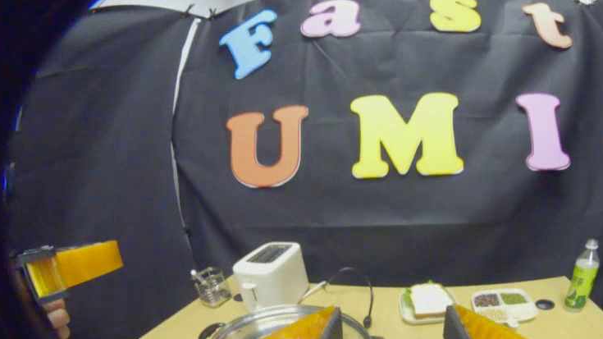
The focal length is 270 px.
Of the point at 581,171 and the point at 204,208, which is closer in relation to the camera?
the point at 581,171

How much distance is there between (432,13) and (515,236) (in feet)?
3.329

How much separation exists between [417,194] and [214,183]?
0.716 m

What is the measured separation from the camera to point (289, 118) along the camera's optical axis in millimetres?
921

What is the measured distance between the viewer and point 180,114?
0.935 metres

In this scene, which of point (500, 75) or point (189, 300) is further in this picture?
point (189, 300)

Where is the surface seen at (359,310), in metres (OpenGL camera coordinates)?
(0.122, -0.391, -0.551)

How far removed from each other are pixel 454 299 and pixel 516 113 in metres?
0.697

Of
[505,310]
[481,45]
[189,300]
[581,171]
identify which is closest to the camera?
[505,310]

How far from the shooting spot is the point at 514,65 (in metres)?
0.641

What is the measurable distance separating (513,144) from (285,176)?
77.0 cm

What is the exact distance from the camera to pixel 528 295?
40.9cm

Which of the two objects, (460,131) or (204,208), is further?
(204,208)

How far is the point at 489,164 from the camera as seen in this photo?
0.660 m

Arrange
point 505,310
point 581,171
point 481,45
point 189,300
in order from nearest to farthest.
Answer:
point 505,310 < point 581,171 < point 481,45 < point 189,300

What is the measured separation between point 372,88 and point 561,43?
32.16 inches

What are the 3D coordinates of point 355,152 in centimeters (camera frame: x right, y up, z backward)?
(17.2, 6.4, -83.7)

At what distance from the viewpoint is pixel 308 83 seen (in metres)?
0.919

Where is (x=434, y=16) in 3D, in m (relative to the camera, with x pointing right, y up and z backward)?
(0.434, 0.724, -0.788)

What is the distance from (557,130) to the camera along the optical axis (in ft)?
1.814

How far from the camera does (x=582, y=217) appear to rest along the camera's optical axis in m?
0.482

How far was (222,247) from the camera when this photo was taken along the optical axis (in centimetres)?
97.6

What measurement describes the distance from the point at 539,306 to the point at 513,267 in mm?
282
